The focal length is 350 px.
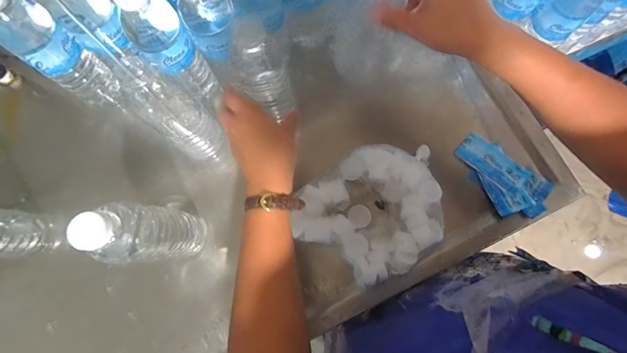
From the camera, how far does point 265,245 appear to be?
13.77 inches

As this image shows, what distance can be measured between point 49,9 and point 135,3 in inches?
4.64

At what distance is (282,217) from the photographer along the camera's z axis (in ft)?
1.205

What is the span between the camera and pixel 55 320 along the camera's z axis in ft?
1.940

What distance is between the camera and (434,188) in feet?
1.566

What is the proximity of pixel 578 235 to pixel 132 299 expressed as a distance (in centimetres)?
146.0

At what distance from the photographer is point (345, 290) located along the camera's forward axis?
1.795 feet

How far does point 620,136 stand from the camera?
0.985 feet

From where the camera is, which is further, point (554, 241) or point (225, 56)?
point (554, 241)

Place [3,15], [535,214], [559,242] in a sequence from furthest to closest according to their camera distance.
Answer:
1. [559,242]
2. [535,214]
3. [3,15]

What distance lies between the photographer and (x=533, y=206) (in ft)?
1.532

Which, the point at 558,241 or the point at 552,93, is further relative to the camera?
the point at 558,241

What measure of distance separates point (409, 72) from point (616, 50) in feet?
3.450

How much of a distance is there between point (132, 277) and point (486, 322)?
0.438 metres

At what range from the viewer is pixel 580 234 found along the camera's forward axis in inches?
49.99

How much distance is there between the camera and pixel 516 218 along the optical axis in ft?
1.570

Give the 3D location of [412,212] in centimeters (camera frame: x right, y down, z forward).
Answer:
(13.4, 4.8, 46.7)

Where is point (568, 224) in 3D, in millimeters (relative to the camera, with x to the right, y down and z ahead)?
(963, 179, 1281)

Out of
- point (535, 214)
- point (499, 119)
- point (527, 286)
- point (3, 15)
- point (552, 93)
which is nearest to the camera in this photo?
point (527, 286)

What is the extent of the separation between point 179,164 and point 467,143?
424mm

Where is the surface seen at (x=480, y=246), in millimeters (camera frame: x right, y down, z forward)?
(230, 95, 472)

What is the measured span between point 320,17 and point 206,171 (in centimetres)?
27.0

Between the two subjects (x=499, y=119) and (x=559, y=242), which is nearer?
(x=499, y=119)
